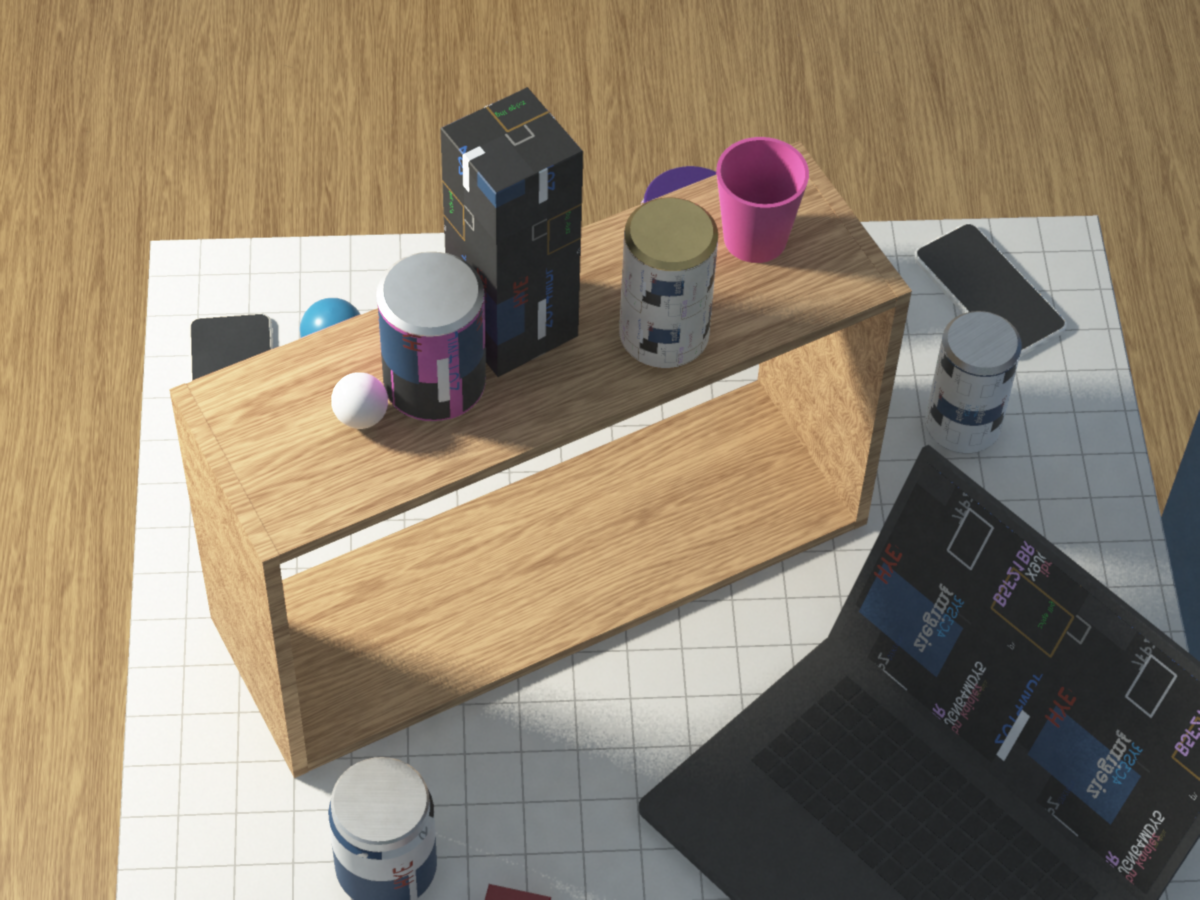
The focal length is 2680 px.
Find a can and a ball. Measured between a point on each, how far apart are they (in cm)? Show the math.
Can: at (432, 336), depth: about 183.5 cm
Ball: at (359, 400), depth: about 188.8 cm
Difference across the image: about 6.9 cm
Depth difference = 188.8 - 183.5 = 5.3 cm
Straight-line distance = sqrt(difference across the image^2 + depth difference^2) = sqrt(6.9^2 + 5.3^2) = 8.7 cm
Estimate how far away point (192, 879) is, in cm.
206.0
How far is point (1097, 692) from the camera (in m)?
2.022
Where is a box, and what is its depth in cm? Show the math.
Pixel: (516, 223)
Edge pixels: (444, 234), (581, 229)
Size in pixels = sqrt((581 - 444)^2 + (234 - 229)^2) = 137 px
Physical size: about 10.0 cm
Depth = focal length * physical size / size in pixels = 2680 * 10.0 / 137 = 195.6 cm
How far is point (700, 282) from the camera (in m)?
1.880
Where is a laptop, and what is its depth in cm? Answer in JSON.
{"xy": [955, 731], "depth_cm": 212.5}
